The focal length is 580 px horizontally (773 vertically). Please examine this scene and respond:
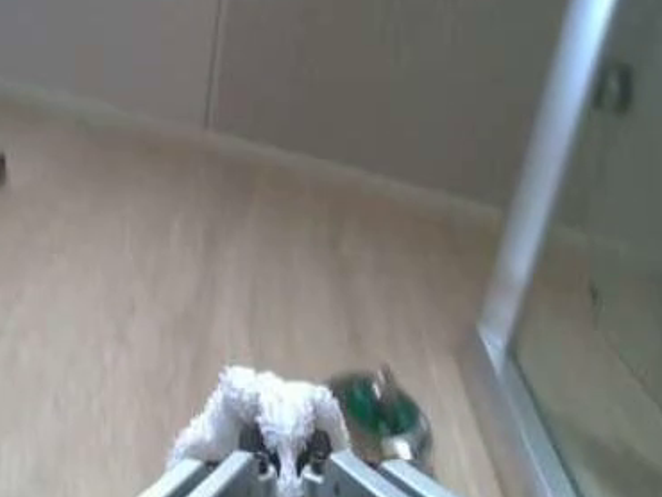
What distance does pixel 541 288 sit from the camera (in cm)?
54.1

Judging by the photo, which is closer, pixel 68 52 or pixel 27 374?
pixel 27 374

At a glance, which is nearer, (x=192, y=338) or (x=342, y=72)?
(x=192, y=338)

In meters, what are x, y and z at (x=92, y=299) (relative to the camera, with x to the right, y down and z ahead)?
(-0.220, 0.035, 0.509)

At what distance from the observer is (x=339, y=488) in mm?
168

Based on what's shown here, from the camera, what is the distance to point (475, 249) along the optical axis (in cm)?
83.2

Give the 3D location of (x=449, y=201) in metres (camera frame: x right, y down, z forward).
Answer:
(0.172, -0.053, 0.900)

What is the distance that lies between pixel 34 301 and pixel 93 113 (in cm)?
39.8

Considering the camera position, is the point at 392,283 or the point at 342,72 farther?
the point at 342,72

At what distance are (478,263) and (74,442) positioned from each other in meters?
0.56

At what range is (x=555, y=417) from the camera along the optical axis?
497mm

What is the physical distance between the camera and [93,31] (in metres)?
0.79

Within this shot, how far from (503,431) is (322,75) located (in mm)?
474

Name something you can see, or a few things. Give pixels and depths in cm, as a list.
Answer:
- pale tiled wall (122, 13): 78.7 cm

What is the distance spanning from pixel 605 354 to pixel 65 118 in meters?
0.70

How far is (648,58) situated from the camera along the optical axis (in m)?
0.47

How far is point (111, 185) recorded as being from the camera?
2.257ft

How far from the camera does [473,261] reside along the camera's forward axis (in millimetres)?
797
